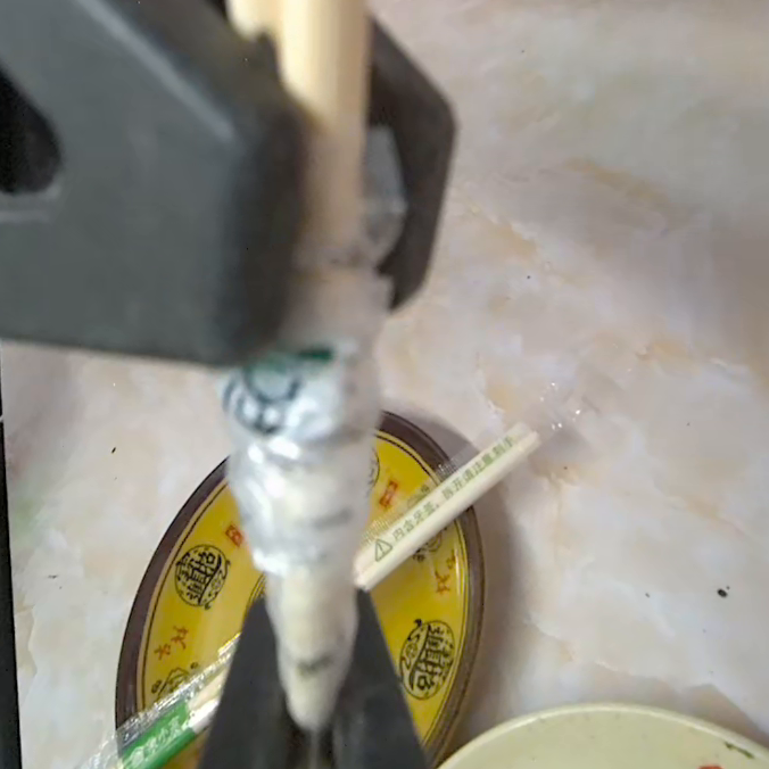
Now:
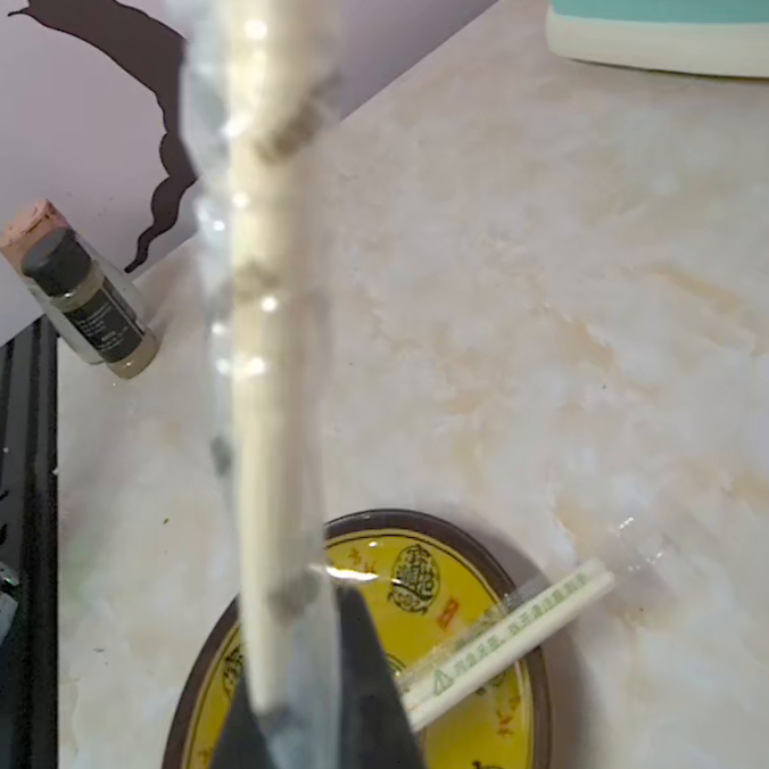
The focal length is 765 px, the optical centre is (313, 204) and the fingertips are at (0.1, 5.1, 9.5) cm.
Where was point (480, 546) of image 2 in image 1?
[417, 429]
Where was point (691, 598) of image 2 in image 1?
[608, 451]
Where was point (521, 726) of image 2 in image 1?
[457, 581]
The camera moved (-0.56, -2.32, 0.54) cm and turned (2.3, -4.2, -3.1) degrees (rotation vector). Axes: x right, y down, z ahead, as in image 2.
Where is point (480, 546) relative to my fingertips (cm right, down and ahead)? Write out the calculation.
In image 1: (417, 429)
Lens distortion: small, but non-square pixels can throw off triangulation
Depth ≈ 28.8 cm
Right of the camera ≈ 6.3 cm
Down from the camera ≈ 12.0 cm
Offset = (right, down, depth) − fingertips = (6.3, 12.0, 28.8) − (0.1, 5.1, 9.5) = (6.2, 6.9, 19.3) cm
Between the fingers? no
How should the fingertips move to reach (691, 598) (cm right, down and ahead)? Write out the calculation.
In image 1: (608, 451)
Lens distortion: small, but non-square pixels can throw off triangulation
Depth ≈ 25.1 cm
Right of the camera ≈ 12.4 cm
Down from the camera ≈ 12.1 cm
Offset = (right, down, depth) − fingertips = (12.4, 12.1, 25.1) − (0.1, 5.1, 9.5) = (12.3, 7.0, 15.6) cm
Between the fingers? no
